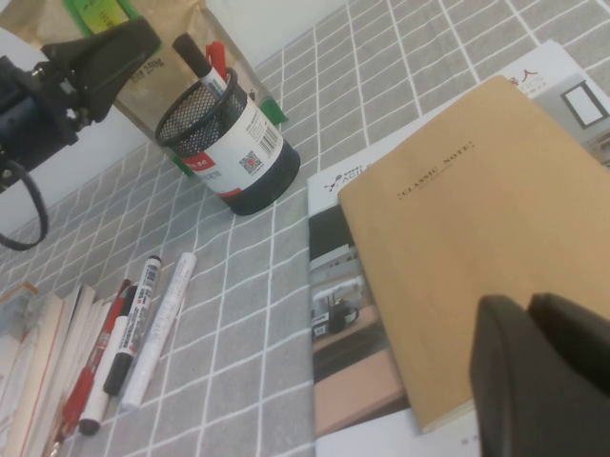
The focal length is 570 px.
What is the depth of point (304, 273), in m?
0.42
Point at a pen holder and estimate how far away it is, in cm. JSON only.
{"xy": [228, 144], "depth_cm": 47.1}
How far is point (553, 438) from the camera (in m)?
0.07
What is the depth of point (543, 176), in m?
0.32
